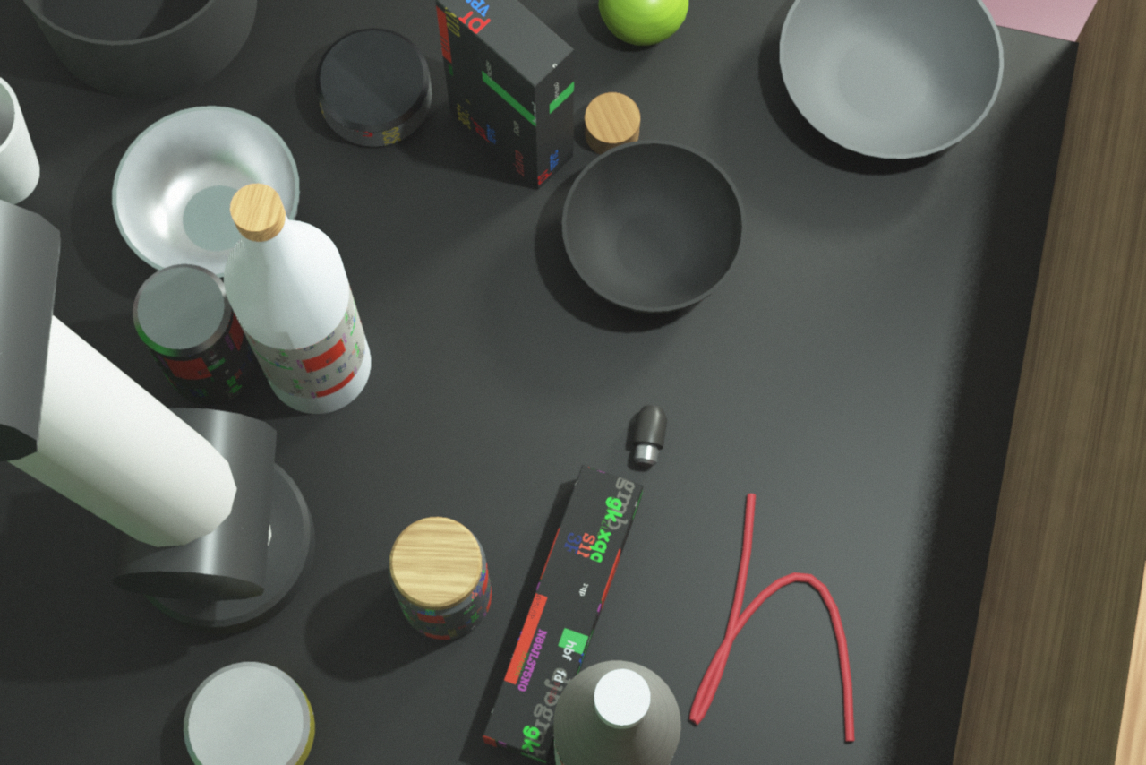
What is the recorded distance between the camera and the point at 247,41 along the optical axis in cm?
150.7

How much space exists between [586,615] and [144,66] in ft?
1.693

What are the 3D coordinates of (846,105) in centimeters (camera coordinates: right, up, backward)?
(20.7, 21.0, -148.8)

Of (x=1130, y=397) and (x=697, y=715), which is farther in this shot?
(x=697, y=715)

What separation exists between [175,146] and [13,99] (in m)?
0.124

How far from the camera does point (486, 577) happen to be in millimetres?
1300

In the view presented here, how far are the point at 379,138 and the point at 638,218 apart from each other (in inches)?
7.96

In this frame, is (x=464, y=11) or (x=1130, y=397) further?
(x=464, y=11)

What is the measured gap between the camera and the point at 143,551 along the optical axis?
4.029ft

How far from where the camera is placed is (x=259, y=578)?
125.6 cm

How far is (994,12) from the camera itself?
218.6 cm

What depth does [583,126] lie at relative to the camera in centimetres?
148.7

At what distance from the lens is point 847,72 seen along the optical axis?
1.496m

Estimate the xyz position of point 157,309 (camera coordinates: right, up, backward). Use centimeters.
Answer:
(-27.8, 4.9, -131.4)

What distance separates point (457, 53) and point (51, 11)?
35.3 centimetres

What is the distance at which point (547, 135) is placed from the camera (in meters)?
1.396

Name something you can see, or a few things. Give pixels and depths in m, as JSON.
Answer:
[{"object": "can", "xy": [194, 334], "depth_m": 1.309}, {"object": "plug", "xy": [649, 434], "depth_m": 1.393}]
